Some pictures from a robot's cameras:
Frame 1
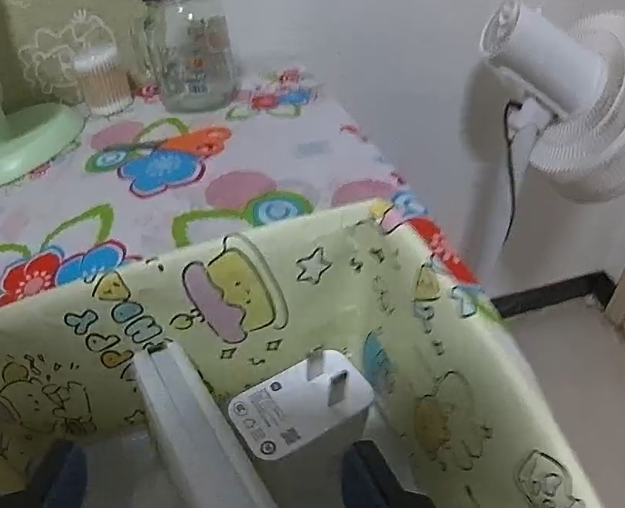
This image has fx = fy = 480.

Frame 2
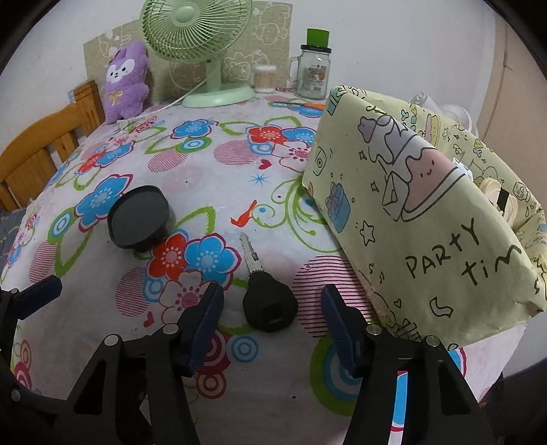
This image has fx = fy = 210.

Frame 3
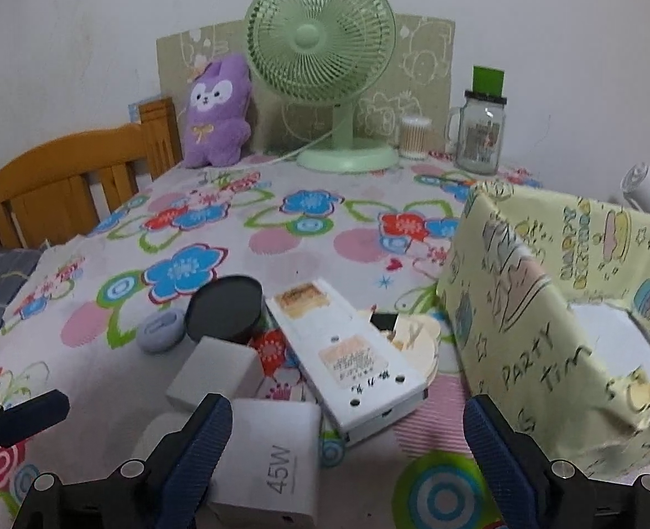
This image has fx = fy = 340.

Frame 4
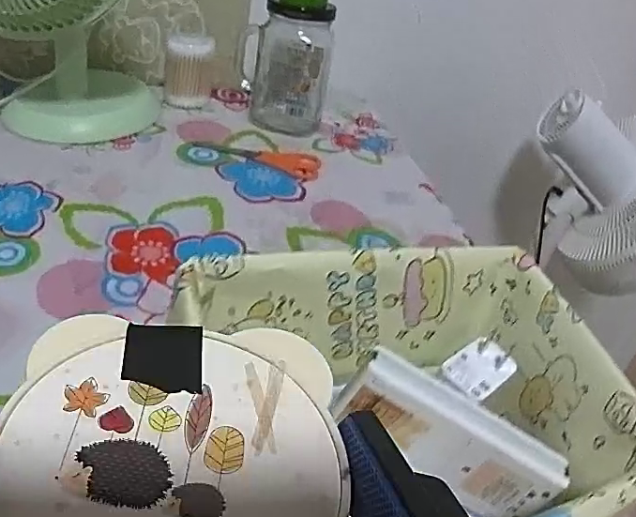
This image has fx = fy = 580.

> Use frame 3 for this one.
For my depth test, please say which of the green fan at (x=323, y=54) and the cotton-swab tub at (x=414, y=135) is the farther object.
the cotton-swab tub
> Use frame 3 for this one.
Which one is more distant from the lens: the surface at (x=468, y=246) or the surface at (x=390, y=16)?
the surface at (x=390, y=16)
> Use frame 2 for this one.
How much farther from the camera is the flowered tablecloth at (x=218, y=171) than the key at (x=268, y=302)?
3.6 in
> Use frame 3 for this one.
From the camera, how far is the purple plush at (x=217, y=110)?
21.4 in
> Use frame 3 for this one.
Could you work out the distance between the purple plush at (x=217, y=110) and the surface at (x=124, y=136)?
10.5 in
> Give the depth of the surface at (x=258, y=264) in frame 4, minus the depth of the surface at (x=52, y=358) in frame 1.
4.0 in
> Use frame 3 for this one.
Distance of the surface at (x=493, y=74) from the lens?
17.0 in
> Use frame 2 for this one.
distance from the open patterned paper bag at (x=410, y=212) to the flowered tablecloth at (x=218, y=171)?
7.1 in
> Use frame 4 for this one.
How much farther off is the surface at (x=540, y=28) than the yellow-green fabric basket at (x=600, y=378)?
20.1 in
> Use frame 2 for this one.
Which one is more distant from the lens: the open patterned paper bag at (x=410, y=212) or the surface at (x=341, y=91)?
the surface at (x=341, y=91)
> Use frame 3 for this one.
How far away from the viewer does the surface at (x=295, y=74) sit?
16.3 in
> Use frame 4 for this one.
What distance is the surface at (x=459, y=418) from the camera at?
9.8 in
